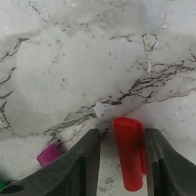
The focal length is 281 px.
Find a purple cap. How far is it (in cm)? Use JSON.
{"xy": [49, 155], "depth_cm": 14.9}
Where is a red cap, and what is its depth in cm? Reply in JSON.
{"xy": [129, 151], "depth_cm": 14.8}
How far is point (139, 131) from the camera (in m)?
0.15
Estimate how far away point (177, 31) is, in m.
0.14
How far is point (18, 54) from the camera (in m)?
0.14
